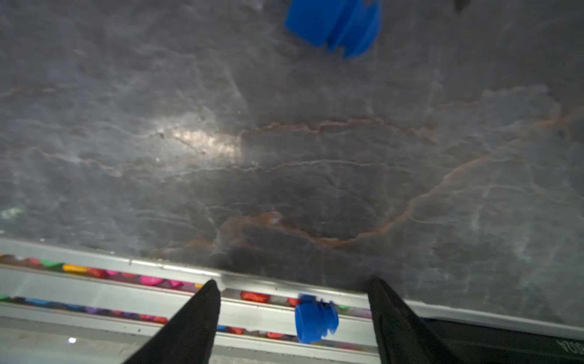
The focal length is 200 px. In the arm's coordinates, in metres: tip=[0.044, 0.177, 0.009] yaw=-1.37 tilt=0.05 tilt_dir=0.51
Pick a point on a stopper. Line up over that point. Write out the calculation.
Stopper: at (316, 318)
Spot straight below the gripper: (294, 285)
Gap right in the image ≈ 0.011 m
Gap up in the image ≈ -0.011 m
Image right, in the arm's axes = (cos(yaw), sin(yaw)) = (cos(-1.37), sin(-1.37)) = (0.199, -0.980)
Image up, in the arm's axes = (-sin(yaw), cos(yaw)) = (0.980, 0.199)
Move = gap right * image right + gap up * image up = 0.011 * (0.199, -0.980) + (-0.011) * (0.980, 0.199) = (-0.009, -0.013) m
Target = tip + move = (0.044, 0.177) + (-0.009, -0.013) = (0.035, 0.164) m
Length of the move = sqrt((-0.009)^2 + (-0.013)^2) = 0.016 m
Already lined up (within 0.02 m)? 0.016 < 0.02, so yes
